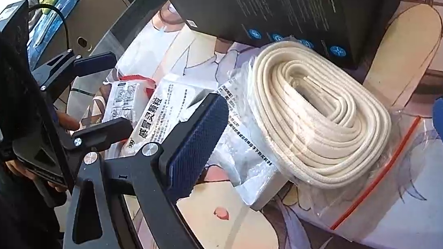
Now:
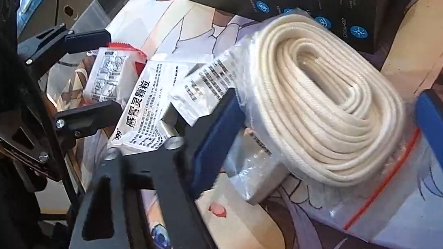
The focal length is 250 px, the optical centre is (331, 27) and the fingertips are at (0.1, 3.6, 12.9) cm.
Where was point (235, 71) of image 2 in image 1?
[237, 94]
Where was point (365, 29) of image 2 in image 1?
[343, 48]
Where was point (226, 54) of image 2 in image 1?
[230, 81]
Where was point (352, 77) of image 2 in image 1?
[338, 91]
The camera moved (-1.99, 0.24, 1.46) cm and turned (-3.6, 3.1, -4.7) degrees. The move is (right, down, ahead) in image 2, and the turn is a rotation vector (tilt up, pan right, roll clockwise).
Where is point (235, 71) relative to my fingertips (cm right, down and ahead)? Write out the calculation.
Match in image 1: (237, 94)
Lens distortion: too large to triangulate
Depth ≈ 11.7 cm
Right of the camera ≈ -4.8 cm
Down from the camera ≈ 2.2 cm
From the fingertips = (right, down, depth) − fingertips = (-4.8, 2.2, 11.7) − (0.1, 3.6, 12.9) = (-4.9, -1.4, -1.2) cm
Would the fingertips close on that exact spot? maybe
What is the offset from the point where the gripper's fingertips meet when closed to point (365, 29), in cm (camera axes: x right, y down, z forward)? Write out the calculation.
Match in image 1: (343, 48)
Lens distortion: small
With the camera's turn undone = (343, 48) rotated by (3.6, -3.1, 4.7) degrees = (328, 33)
Parallax in x = 328 − 365 = -37 px
Pixels from centre = 328 − 331 = -3 px
Depth = (focal length × move right − pixels from centre × move ahead) / parallax = (250 × (-1.99) − (-3) × 1.46) / (-37) = (-497.5 − (-4.38)) / (-37) = -493.12 / (-37) = 13.3 cm
Right of the camera = (x − centre x) × depth / focal length = (365 − 331) × 13.3 / 250 = 1.8 cm
Down from the camera = (y − centre y) × depth / focal length = (29 − 27) × 13.3 / 250 = 0.1 cm
From the fingertips = (right, down, depth) − fingertips = (1.8, 0.1, 13.3) − (0.1, 3.6, 12.9) = (1.7, -3.5, 0.4) cm
Would the fingertips close on that exact spot? no
